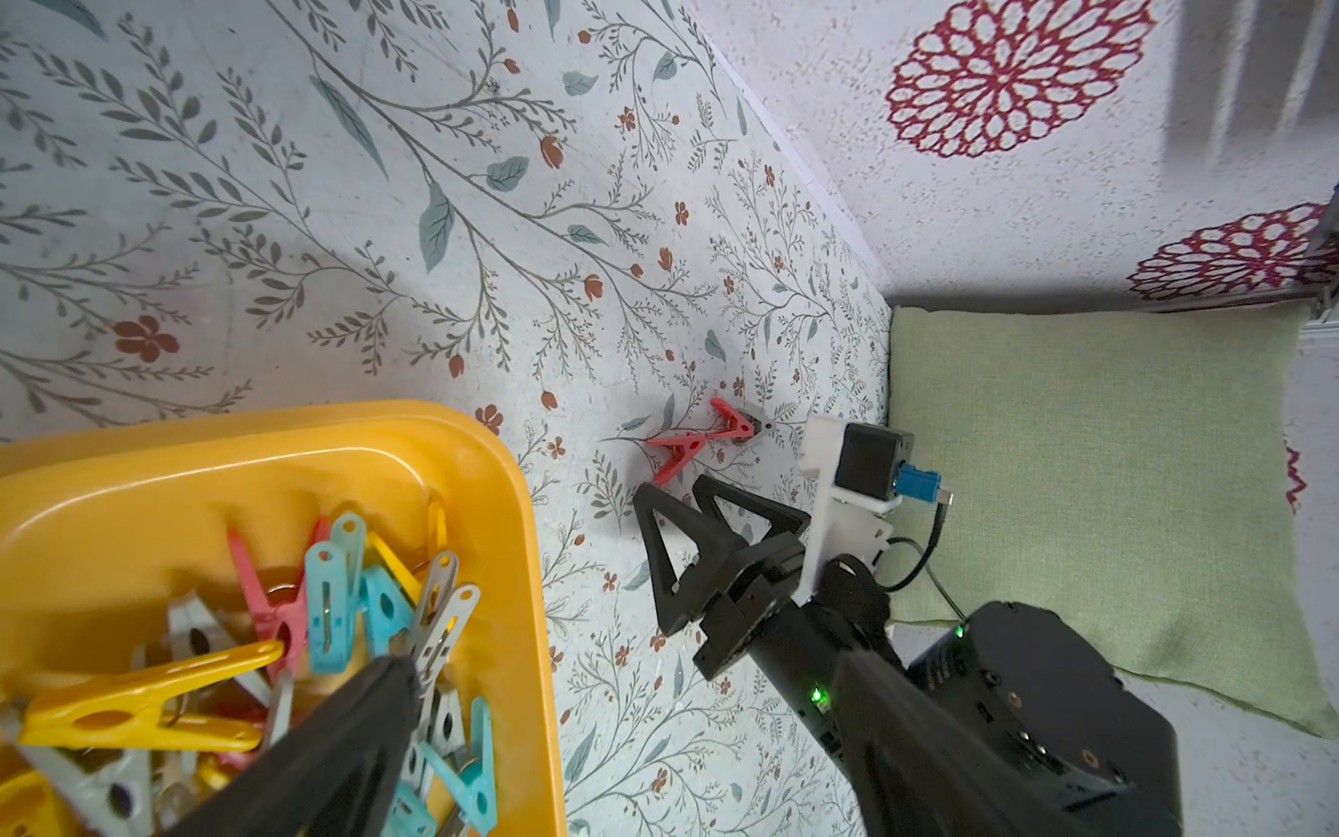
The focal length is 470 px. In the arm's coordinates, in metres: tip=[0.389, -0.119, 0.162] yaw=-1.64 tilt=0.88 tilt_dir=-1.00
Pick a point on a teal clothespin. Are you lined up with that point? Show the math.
Teal clothespin: pixel (388, 612)
Going straight down, the gripper lands at: (390, 539)
Gap right in the picture ~ -0.003 m
Gap up in the picture ~ -0.027 m
Picture right, in the arm's axes = (cos(yaw), sin(yaw)) = (cos(-1.64), sin(-1.64)) = (-0.069, -0.998)
Picture up, in the arm's axes = (-sin(yaw), cos(yaw)) = (0.998, -0.069)
Move = gap right * picture right + gap up * picture up = -0.003 * (-0.069, -0.998) + (-0.027) * (0.998, -0.069) = (-0.027, 0.005) m
Goal = tip + move = (0.389, -0.119) + (-0.027, 0.005) = (0.362, -0.114) m
Distance to move = sqrt((-0.027)**2 + 0.005**2) = 0.027 m
Lined up (within 0.02 m)? 0.027 >= 0.02, so no
